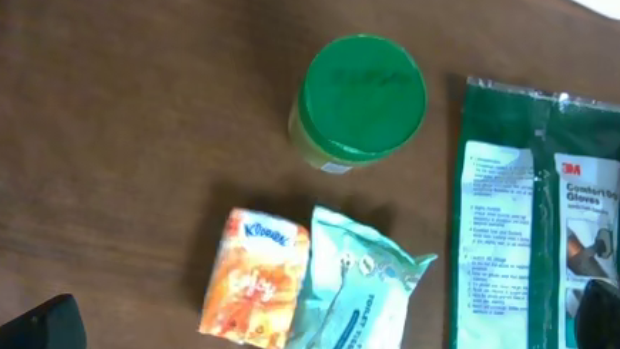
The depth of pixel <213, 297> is 27.3 cm.
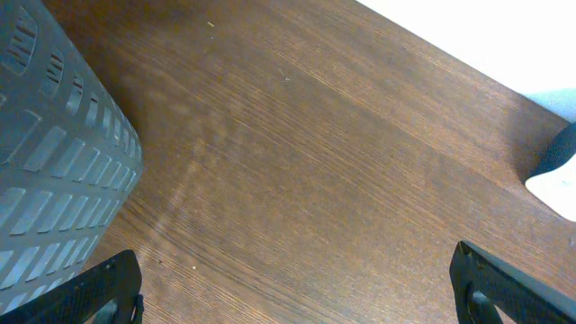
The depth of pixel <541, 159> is 40.4 cm.
